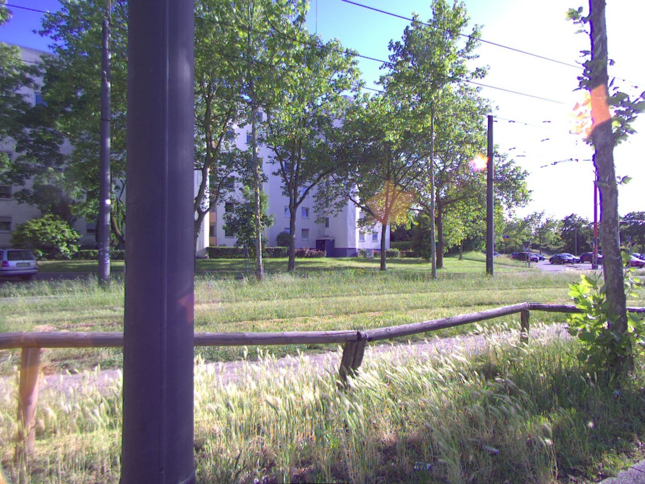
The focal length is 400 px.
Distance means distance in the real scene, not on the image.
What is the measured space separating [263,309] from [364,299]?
2.65 metres

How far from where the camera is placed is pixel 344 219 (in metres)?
51.7

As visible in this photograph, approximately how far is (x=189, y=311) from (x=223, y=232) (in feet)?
130

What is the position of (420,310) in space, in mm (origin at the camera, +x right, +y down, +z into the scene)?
(2147, 1440, 8725)

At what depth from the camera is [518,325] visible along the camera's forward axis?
24.6 feet

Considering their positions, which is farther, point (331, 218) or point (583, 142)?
point (331, 218)

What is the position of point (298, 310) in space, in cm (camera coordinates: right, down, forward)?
(-52, 141, 849)

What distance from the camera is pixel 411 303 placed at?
32.2ft

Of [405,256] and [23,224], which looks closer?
[23,224]

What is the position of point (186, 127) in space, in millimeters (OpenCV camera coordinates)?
(-679, -547, 1971)

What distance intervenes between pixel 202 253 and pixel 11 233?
618 inches

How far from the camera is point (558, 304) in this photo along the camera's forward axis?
16.7 feet

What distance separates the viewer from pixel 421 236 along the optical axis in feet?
163

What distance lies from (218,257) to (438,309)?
29481 mm

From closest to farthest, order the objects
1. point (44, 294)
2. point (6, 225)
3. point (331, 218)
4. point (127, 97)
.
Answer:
1. point (127, 97)
2. point (44, 294)
3. point (6, 225)
4. point (331, 218)

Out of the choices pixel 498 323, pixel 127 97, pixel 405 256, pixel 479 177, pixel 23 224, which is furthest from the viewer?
pixel 405 256

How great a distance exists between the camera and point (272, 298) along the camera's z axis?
1073 centimetres

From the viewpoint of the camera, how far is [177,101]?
76.8 inches

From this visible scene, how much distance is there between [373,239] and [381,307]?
168ft

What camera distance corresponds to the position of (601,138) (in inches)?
173

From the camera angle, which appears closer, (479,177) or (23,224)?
(479,177)

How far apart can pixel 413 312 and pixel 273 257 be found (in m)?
30.0

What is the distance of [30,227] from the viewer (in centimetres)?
3166
